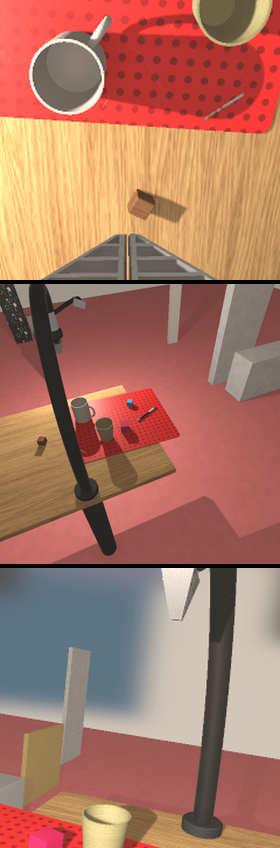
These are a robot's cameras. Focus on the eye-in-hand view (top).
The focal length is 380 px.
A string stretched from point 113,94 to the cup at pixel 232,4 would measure 0.19 m.
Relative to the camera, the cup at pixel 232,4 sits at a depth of 0.52 m.
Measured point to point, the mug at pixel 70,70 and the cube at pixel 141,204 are 0.22 m apart.
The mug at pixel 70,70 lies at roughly 0.53 m from the camera.
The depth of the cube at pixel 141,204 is 0.58 m.
